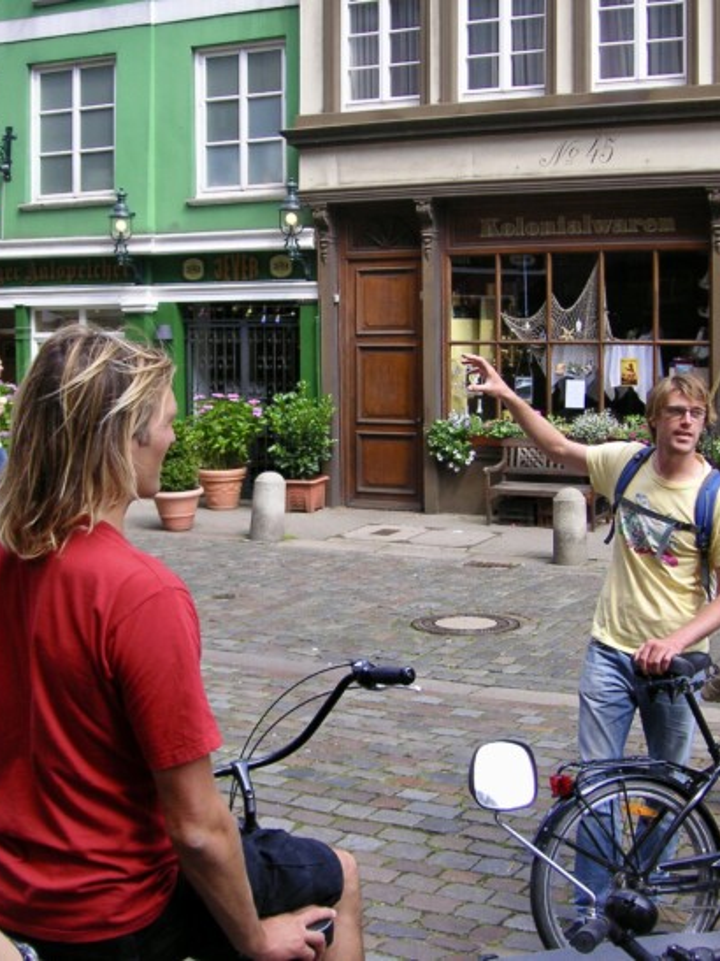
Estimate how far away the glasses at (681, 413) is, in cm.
439.3
